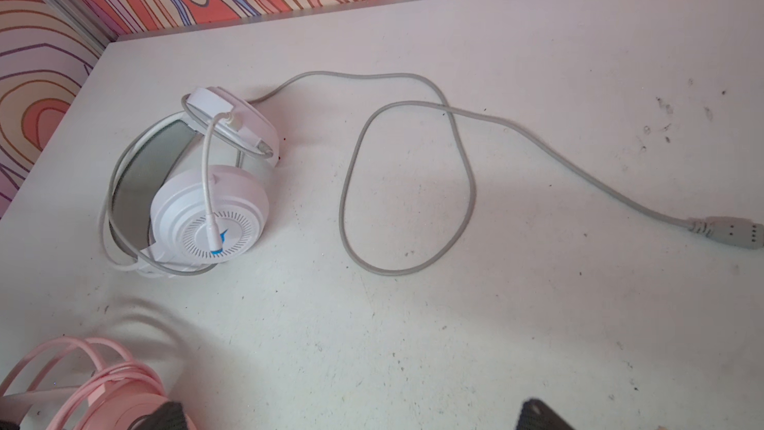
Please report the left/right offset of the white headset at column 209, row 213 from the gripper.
Roughly 10.8 centimetres left for the white headset at column 209, row 213.
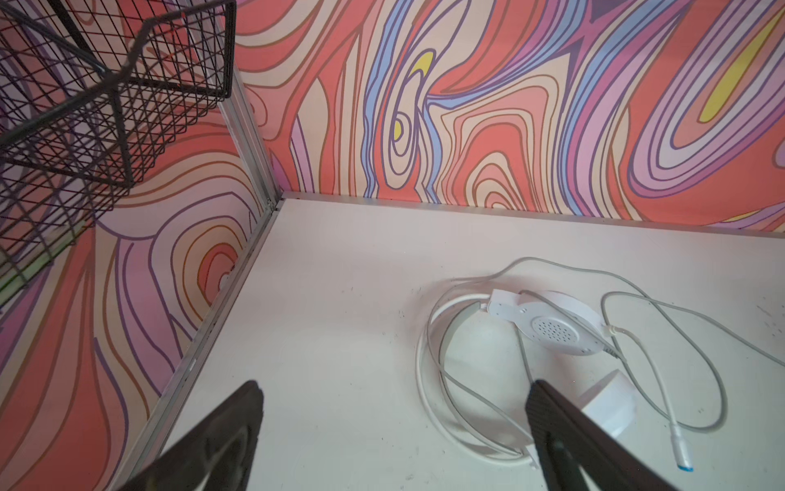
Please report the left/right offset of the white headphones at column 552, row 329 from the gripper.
Roughly 19.8 centimetres right for the white headphones at column 552, row 329.
